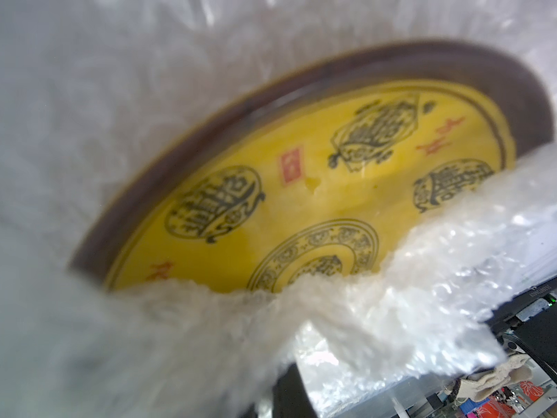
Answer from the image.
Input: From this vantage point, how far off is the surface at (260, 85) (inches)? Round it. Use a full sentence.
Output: The camera sees the surface at (260, 85) at a depth of 2 inches.
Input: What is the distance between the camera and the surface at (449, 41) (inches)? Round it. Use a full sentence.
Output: Judging by eye, the surface at (449, 41) is 2 inches from the camera.
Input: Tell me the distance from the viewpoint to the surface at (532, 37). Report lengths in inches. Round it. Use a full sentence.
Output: The surface at (532, 37) lies at roughly 2 inches from the camera.
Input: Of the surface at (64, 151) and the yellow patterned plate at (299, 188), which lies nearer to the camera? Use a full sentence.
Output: Depth-wise, of the surface at (64, 151) and the yellow patterned plate at (299, 188), the nearer is the surface at (64, 151).
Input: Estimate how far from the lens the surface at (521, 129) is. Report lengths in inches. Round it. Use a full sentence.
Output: Along the camera's viewing axis, the surface at (521, 129) is 3 inches out.
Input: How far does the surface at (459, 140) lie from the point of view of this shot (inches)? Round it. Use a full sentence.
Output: The surface at (459, 140) lies at roughly 3 inches from the camera.
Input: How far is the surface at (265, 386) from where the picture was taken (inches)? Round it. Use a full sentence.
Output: The surface at (265, 386) is at a depth of 3 inches.
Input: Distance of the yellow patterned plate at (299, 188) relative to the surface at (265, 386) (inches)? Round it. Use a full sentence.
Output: distance from the surface at (265, 386) to the yellow patterned plate at (299, 188) is roughly 2 inches
